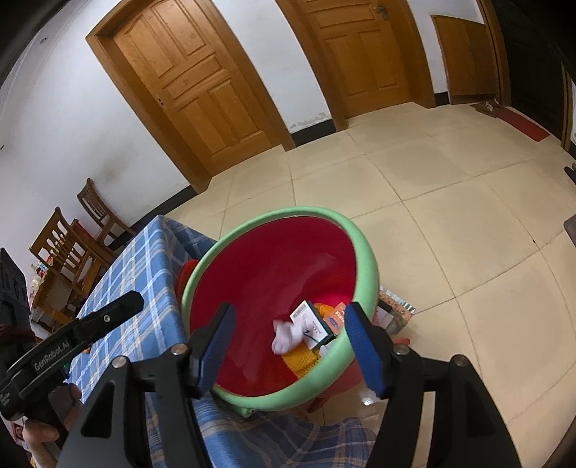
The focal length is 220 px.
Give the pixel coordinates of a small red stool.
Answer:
(185,274)

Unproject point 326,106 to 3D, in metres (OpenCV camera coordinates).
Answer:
(0.283, -1.092, 1.402)

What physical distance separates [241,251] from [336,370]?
23.3 centimetres

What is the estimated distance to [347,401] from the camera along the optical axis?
1.727ft

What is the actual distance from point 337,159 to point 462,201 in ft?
2.68

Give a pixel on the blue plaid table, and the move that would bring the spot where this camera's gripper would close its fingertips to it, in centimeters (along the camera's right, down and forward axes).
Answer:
(144, 274), offset (-25.0, 0.4, 19.1)

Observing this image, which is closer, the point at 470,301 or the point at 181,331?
the point at 181,331

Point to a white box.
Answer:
(311, 326)

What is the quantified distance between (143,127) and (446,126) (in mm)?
2354

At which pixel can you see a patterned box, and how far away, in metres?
[396,311], 0.379 metres

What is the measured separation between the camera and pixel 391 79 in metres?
1.35

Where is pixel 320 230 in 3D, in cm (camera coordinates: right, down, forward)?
(4.0, -2.6, 28.0)

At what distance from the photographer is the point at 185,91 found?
1.33 metres

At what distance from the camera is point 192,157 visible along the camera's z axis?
177.1cm

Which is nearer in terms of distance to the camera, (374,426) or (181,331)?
(181,331)

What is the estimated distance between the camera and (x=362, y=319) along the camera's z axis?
9.8 cm

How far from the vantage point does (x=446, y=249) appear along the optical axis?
0.67m

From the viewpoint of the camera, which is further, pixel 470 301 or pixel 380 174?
pixel 380 174

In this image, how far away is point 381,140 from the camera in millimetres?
1262

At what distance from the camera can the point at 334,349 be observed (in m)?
0.14

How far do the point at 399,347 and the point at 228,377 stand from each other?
0.816 ft
